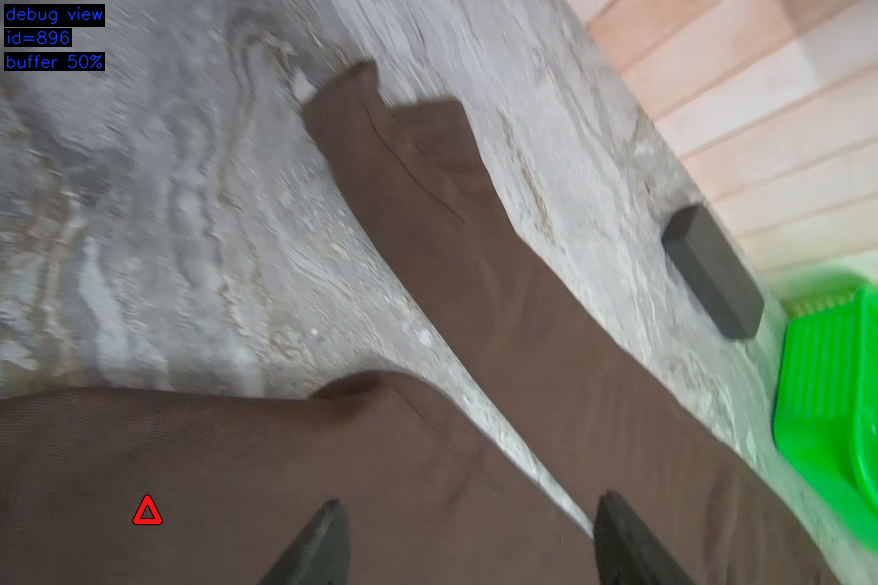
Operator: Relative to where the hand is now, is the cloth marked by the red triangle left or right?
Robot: left
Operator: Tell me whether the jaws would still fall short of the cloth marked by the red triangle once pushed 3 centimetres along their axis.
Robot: yes
